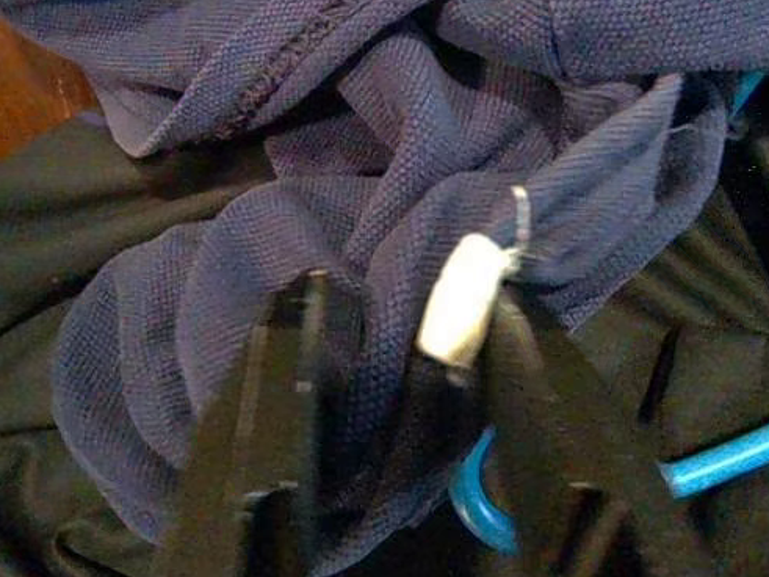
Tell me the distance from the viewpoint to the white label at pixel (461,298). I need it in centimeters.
Approximately 8.7 centimeters.
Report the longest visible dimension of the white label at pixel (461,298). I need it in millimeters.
My estimate is 18 millimeters.
